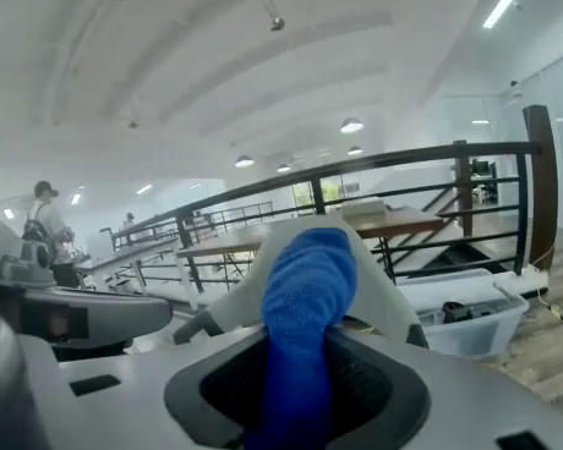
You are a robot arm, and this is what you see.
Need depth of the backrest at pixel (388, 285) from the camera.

0.34 m.

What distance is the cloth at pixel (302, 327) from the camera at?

Approximately 0.09 m.

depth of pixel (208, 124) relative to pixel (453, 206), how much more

2.65 m.

